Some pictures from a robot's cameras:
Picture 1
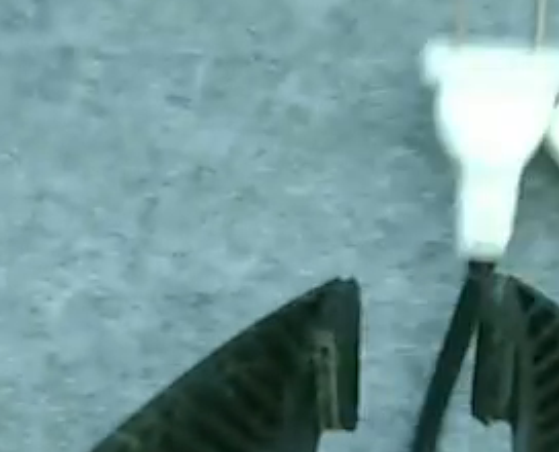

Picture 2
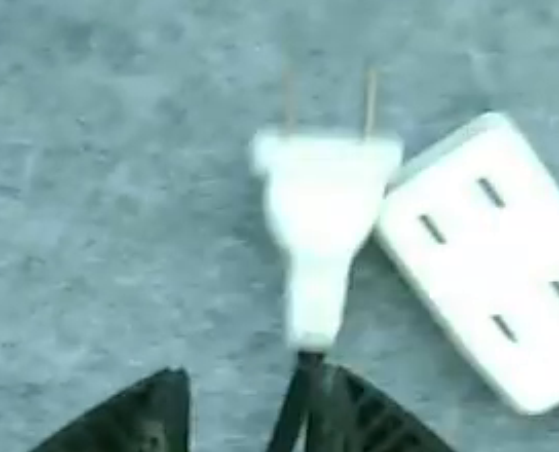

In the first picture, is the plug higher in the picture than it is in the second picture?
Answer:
yes
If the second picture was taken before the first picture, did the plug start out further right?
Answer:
no
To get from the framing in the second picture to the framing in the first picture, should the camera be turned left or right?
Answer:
left
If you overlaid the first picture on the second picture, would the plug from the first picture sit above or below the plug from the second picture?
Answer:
above
